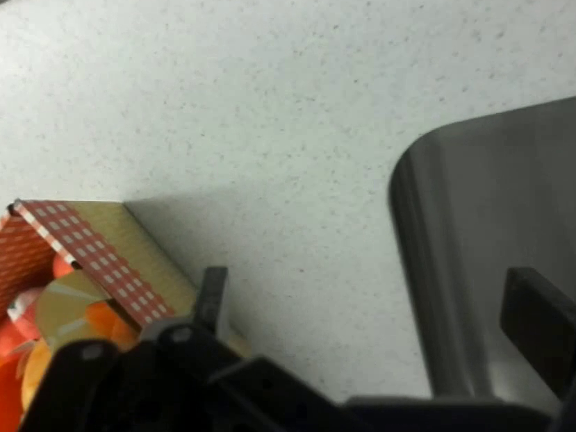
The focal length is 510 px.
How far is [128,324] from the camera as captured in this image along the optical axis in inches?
10.47

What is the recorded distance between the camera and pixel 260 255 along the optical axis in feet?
1.149

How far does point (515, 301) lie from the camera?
15.4 centimetres

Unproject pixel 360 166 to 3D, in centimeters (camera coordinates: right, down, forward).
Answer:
(4.4, -3.0, 31.1)

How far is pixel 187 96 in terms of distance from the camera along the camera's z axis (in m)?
0.329

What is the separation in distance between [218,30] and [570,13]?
0.189 metres

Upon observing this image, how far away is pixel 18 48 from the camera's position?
354 mm

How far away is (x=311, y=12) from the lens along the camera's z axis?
0.959 feet

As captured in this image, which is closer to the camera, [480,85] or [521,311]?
[521,311]

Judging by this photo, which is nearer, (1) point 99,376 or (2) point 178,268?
(1) point 99,376

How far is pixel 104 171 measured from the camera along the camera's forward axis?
0.364 metres

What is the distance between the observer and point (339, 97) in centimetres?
30.2

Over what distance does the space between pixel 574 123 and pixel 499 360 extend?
0.480ft

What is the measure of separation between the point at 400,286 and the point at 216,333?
222 mm

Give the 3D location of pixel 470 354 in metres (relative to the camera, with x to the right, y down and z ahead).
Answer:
(0.114, 0.087, 0.325)

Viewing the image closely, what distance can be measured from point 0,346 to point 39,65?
20.0 cm

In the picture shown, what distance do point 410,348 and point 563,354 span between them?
21.6 centimetres

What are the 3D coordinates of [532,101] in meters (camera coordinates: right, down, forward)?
(0.128, -0.060, 0.274)

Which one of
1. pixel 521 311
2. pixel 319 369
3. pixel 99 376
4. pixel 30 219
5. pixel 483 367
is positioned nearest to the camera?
pixel 99 376

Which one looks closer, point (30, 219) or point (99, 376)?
point (99, 376)

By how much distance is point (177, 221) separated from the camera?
14.18 inches

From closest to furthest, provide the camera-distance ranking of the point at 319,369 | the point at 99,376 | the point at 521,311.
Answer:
the point at 99,376 < the point at 521,311 < the point at 319,369

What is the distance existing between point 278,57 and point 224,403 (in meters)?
0.250
